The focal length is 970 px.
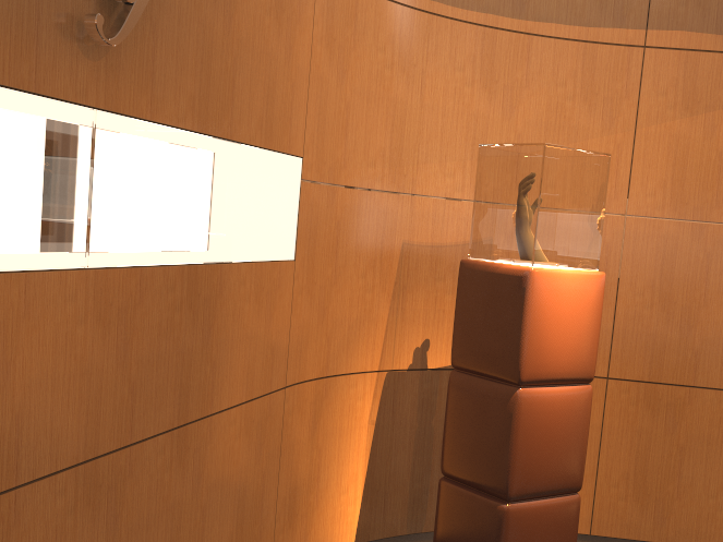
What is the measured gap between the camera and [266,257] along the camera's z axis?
360 cm

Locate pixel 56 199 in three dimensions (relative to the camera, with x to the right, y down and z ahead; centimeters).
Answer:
(-73, -17, 235)

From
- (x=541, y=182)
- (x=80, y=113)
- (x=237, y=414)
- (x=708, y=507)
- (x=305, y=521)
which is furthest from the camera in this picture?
(x=708, y=507)

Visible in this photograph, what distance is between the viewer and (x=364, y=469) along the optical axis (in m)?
4.51

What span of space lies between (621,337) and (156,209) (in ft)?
9.41

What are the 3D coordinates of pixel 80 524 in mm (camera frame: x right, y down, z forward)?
(-748, 673, 2560)

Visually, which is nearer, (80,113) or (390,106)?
(80,113)

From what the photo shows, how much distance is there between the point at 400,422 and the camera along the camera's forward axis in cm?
463

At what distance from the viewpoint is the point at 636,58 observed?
482cm

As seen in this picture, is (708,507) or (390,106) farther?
(708,507)

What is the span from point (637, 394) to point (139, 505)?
114 inches

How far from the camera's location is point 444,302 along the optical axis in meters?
4.71

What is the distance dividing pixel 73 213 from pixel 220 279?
863mm

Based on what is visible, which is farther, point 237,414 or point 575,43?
point 575,43

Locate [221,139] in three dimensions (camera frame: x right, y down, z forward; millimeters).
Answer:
(-450, -424, 3163)

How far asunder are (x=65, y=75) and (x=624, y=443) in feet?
11.6

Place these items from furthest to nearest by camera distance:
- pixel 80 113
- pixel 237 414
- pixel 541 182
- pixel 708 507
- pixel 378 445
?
pixel 708 507 > pixel 378 445 > pixel 541 182 > pixel 237 414 > pixel 80 113

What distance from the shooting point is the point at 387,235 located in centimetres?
446

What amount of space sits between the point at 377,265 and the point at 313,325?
0.51 meters

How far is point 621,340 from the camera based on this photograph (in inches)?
192

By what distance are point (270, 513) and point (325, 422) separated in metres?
0.53

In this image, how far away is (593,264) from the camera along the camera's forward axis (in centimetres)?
412

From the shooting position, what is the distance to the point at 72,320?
8.04 feet
